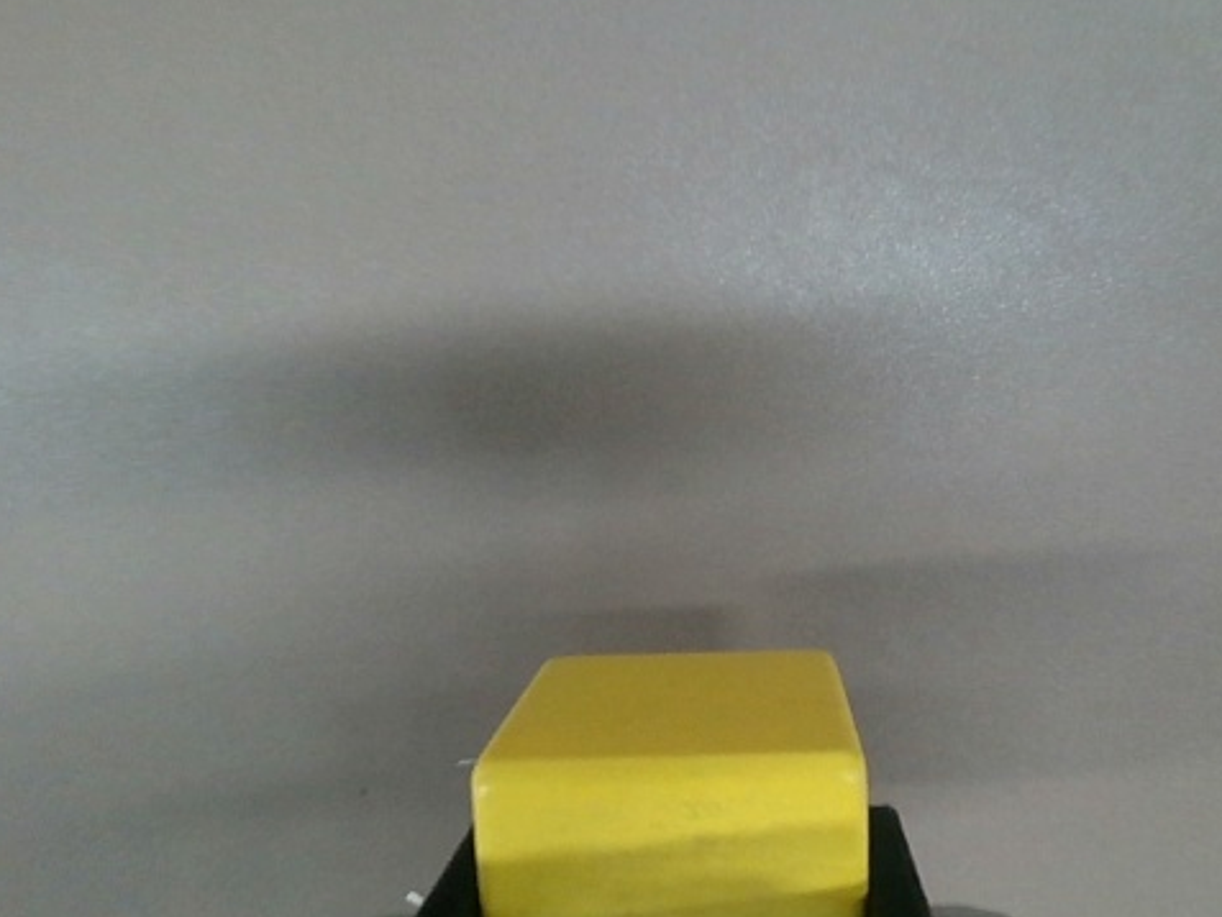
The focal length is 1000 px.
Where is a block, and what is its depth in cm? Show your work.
Pixel: (669, 800)
Edge pixels: (480, 879), (864, 879)
Size in the image = 864 - 480 = 384 px
Real size ≈ 4.9 cm
Depth = focal length · real size / size in the image = 1000 · 4.9 / 384 = 12.8 cm
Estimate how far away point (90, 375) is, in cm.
21.1
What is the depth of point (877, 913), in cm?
12.5
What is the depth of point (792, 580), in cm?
22.1
